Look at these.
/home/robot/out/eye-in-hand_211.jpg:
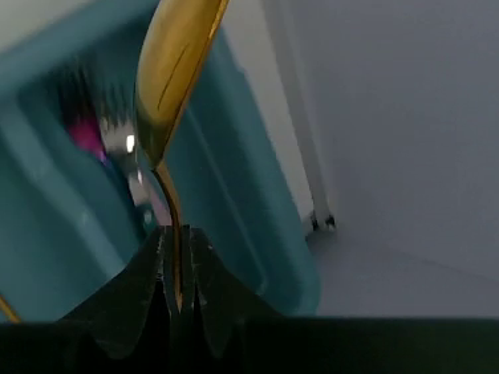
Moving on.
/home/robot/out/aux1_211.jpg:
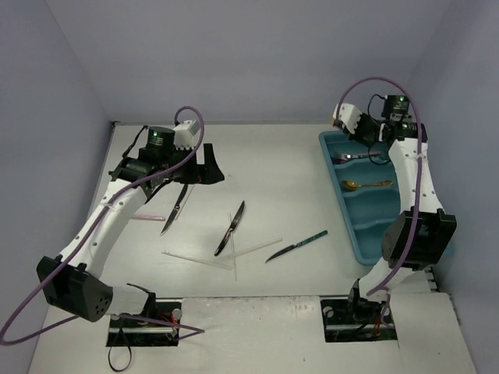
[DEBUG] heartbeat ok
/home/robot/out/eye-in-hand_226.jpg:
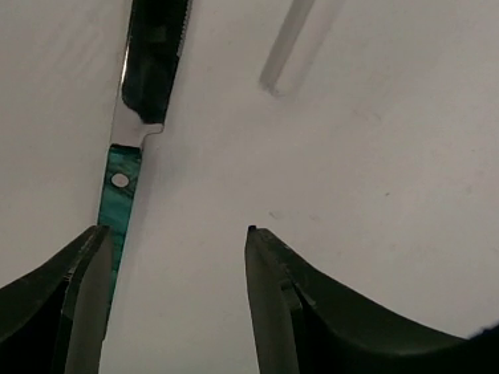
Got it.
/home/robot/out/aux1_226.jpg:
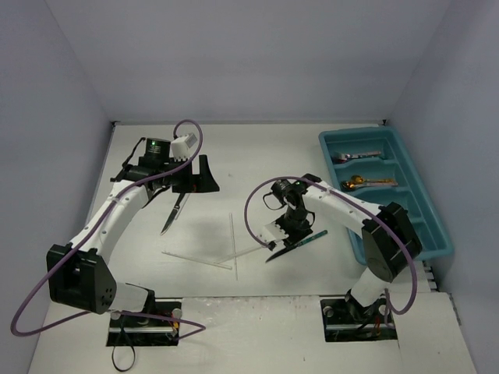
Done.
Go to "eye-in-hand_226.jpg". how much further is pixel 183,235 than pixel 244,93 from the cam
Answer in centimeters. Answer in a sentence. That's about 3.9 cm.
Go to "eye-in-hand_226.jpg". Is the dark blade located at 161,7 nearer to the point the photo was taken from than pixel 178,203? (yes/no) Yes
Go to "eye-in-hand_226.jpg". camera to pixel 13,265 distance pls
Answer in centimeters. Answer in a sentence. It's about 21.7 cm away.
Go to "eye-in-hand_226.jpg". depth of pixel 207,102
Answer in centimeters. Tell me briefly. Estimated at 17.2 cm.
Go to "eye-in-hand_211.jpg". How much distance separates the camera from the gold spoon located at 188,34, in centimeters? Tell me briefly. 10.5 cm, roughly.
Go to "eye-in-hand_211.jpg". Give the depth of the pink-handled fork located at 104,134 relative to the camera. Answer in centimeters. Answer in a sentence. It's about 36.5 cm away.
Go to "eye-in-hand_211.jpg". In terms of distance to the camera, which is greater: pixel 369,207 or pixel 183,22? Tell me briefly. pixel 369,207
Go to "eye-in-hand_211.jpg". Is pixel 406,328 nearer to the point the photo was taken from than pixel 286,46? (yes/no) Yes
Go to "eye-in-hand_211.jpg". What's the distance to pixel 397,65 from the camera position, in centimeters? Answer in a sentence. I'd estimate 43.8 cm.
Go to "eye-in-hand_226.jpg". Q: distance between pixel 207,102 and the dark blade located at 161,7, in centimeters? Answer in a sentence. I'd say 3.6 cm.
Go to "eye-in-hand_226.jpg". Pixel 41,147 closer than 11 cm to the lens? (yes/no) No
